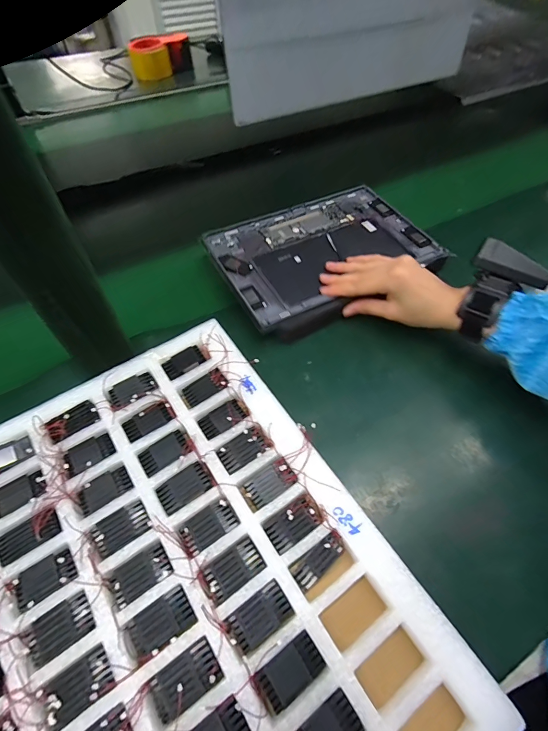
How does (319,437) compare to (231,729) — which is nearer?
(231,729)

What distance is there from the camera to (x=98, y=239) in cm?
84.4

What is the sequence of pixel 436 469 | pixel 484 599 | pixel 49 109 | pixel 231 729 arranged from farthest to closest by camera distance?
1. pixel 49 109
2. pixel 436 469
3. pixel 484 599
4. pixel 231 729

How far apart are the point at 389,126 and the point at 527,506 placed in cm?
75.8

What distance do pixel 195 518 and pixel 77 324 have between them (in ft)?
0.573

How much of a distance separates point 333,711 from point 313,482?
0.133 m

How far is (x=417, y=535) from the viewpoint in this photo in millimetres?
294

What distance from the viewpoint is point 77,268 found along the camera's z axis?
26.4cm

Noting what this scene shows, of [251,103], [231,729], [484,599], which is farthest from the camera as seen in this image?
[251,103]

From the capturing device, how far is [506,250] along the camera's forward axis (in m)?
0.344

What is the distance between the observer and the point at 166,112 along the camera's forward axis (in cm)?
83.1

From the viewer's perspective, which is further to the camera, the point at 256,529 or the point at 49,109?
the point at 49,109

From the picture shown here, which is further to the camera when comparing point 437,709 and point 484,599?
point 484,599

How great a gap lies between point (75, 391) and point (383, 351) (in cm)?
30.4

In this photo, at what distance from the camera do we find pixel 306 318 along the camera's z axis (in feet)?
1.290

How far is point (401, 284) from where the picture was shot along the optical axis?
35.2cm

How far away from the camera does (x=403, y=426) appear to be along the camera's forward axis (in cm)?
34.3

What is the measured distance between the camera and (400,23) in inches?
20.13

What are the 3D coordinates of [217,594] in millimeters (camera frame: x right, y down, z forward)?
(-38, 156, 249)

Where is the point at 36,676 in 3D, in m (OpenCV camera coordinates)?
(-0.145, 0.190, 0.223)

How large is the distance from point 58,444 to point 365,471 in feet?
0.854

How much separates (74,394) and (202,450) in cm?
12.9

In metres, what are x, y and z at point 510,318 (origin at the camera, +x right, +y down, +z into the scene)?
(0.212, -0.042, 0.326)
